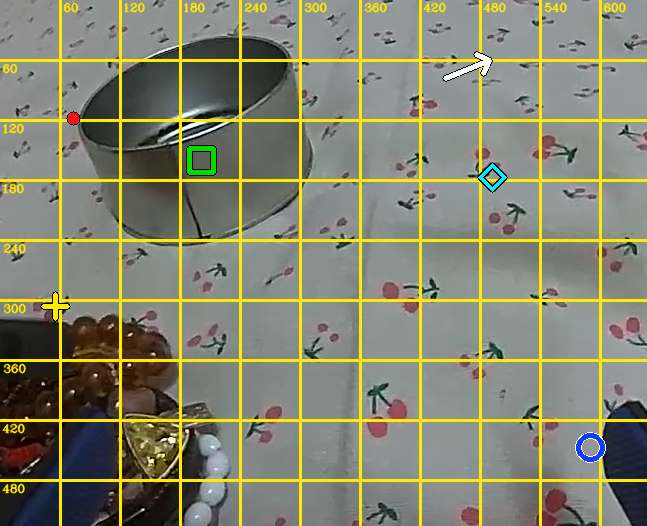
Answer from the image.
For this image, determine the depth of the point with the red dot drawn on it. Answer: 33 cm
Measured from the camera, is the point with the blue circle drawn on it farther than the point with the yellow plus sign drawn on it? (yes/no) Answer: no
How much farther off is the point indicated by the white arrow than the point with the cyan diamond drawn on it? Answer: 6 cm
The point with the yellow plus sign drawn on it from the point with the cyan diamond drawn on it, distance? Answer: 19 cm
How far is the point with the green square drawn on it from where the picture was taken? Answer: 22 cm
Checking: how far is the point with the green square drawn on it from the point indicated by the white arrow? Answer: 16 cm
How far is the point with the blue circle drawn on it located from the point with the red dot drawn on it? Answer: 32 cm
